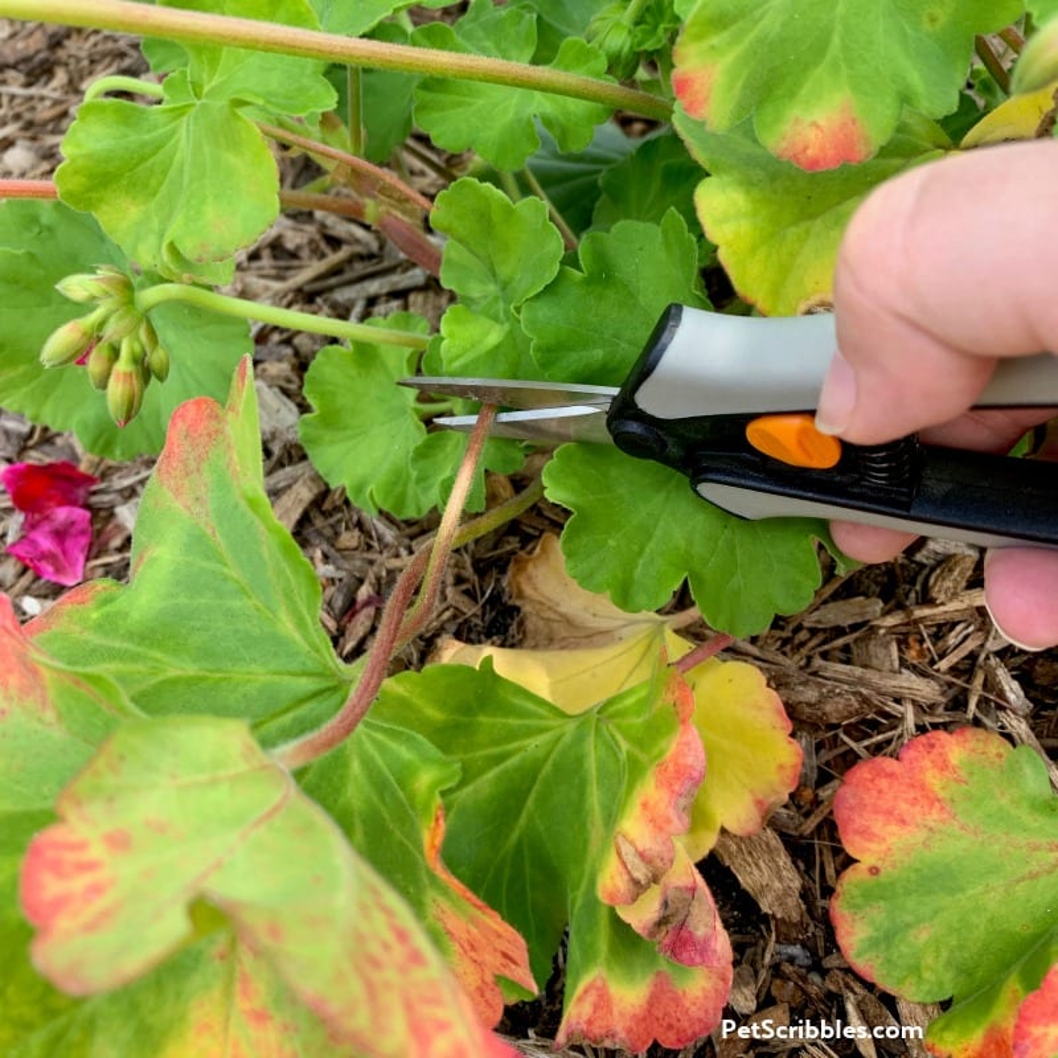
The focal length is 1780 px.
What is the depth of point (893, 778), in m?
0.346
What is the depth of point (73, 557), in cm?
41.3
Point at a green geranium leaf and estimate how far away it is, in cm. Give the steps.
Pixel: (209, 591)
Opposite edges: (191, 401), (220, 713)
Apparent size = √((220 − 191)² + (713 − 401)²) = 313 px
Physical size ≈ 5.6 cm
Distance from the camera = focal length × physical size ÷ apparent size = 1780 × 5.6 ÷ 313 = 31.8 cm
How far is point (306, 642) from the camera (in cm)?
32.0
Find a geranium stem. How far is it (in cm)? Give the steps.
Pixel: (400, 614)
Opposite edges: (296, 767), (492, 410)
Apparent size = √((492 − 296)² + (767 − 410)²) = 407 px
Physical size ≈ 7.3 cm
Distance from the camera = focal length × physical size ÷ apparent size = 1780 × 7.3 ÷ 407 = 31.9 cm
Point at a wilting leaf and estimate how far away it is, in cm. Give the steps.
Pixel: (573, 832)
Opposite edges: (459, 665), (694, 1038)
Apparent size = √((694 − 459)² + (1038 − 665)²) = 441 px
Physical size ≈ 8.3 cm
Distance from the camera = focal length × physical size ÷ apparent size = 1780 × 8.3 ÷ 441 = 33.5 cm
